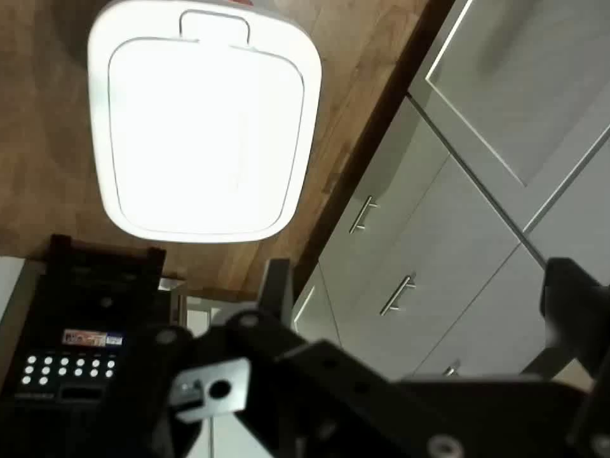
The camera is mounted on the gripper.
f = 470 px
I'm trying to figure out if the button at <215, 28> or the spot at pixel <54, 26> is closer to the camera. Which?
The button at <215, 28>
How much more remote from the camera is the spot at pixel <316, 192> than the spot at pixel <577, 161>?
82.7 centimeters
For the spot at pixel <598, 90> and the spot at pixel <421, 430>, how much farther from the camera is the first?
61.1 centimeters
